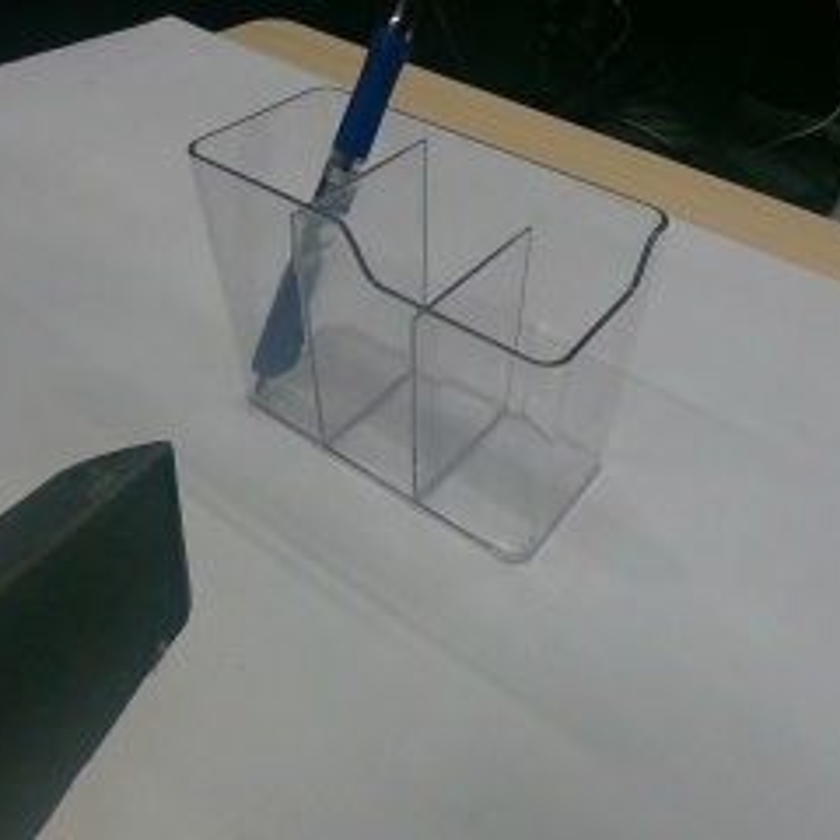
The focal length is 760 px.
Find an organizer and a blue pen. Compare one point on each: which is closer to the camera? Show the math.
Organizer: at (351, 267), depth ≈ 19.9 cm
Blue pen: at (278, 348), depth ≈ 24.7 cm
Depths: 19.9 < 24.7
Closer to the camera: organizer
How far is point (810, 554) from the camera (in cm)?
25.5
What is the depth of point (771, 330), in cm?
33.7
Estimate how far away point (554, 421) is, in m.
0.197
